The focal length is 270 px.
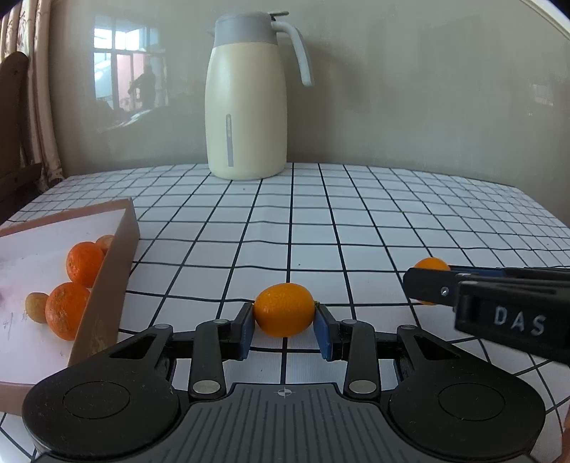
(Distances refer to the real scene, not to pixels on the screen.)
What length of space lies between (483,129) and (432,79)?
17.3 centimetres

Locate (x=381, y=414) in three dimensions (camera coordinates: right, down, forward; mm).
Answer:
(23, 40, 52)

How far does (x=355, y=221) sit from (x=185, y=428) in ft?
0.907

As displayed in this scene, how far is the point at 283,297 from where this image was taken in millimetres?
140

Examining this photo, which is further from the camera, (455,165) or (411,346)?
(455,165)

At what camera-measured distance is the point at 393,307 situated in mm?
182

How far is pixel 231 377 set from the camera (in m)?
0.136

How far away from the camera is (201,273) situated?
214mm

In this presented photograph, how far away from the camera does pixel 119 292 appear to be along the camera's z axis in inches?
6.80

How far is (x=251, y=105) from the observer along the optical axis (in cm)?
33.7

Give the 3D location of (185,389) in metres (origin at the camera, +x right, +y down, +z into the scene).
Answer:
(-0.054, 0.077, 0.122)

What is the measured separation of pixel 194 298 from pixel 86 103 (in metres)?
0.610

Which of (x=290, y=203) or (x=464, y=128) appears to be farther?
(x=464, y=128)

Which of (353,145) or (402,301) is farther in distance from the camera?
(353,145)

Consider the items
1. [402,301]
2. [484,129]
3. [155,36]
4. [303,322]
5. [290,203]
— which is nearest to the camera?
[303,322]

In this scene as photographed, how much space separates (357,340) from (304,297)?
0.059m

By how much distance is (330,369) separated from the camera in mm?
142

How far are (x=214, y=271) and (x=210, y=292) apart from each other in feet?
0.085

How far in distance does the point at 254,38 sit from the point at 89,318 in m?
0.382

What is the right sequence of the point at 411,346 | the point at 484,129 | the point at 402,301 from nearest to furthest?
1. the point at 411,346
2. the point at 402,301
3. the point at 484,129

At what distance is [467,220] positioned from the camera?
0.991ft

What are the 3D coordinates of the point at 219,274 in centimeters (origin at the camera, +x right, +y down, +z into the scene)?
(-5.4, 2.2, 21.4)

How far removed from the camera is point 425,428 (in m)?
0.042
